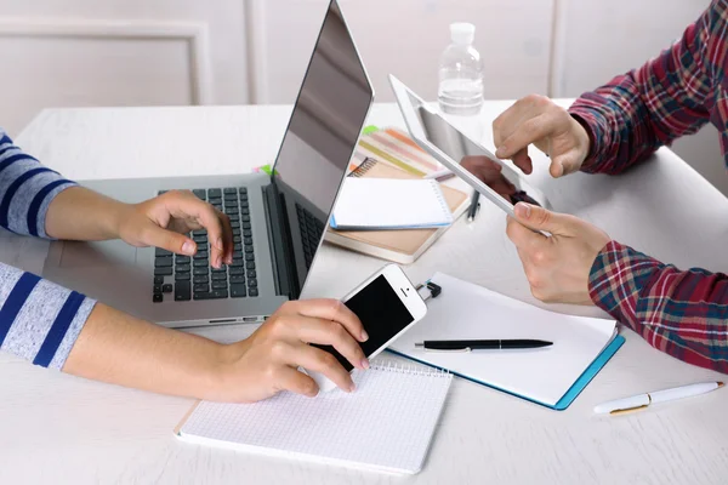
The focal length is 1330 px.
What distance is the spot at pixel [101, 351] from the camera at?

about 106.5 cm

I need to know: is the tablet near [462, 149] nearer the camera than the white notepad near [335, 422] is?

no

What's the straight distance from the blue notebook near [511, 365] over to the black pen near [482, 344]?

about 3.3 cm

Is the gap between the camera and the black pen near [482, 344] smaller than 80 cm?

no

